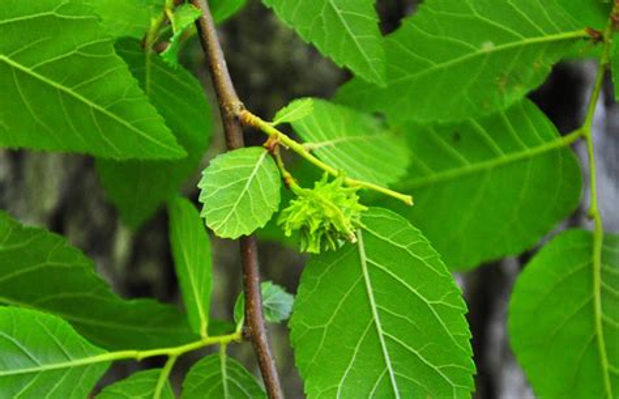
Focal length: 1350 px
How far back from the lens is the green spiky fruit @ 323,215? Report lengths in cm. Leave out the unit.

15.8

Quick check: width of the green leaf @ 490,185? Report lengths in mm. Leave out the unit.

21

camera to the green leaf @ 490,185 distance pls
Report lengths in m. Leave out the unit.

0.197

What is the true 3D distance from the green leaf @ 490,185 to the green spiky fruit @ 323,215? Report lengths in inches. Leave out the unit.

1.8

